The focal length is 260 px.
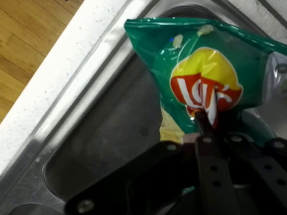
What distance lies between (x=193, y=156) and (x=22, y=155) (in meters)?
0.33

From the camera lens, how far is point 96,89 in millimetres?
348

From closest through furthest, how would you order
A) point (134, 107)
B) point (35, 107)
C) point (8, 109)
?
point (35, 107) < point (134, 107) < point (8, 109)

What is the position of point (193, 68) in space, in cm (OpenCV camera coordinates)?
(2.8, -2.1, 14.1)

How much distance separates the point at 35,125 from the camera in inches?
14.47

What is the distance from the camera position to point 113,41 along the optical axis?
1.047 feet

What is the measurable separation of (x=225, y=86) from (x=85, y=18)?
0.753 feet

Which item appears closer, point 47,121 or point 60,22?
point 47,121

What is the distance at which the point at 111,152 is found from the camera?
20.76 inches

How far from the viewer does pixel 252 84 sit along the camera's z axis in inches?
5.43

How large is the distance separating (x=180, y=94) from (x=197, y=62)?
2.3cm

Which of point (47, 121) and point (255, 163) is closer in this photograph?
point (255, 163)

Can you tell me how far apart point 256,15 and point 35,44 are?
3.613 feet

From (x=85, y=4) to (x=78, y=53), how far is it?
0.06m

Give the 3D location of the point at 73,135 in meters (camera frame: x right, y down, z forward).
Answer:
(-0.130, 0.052, 0.491)

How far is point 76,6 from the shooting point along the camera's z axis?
1.12 m

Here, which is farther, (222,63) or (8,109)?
(8,109)

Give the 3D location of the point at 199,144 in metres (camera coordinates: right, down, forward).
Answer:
(0.026, 0.017, 0.116)

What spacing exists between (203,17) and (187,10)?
2.2 cm

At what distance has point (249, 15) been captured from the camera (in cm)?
30.1

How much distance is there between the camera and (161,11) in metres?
0.31

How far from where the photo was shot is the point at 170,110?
0.17 m

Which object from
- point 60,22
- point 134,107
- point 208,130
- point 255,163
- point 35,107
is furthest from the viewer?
point 60,22
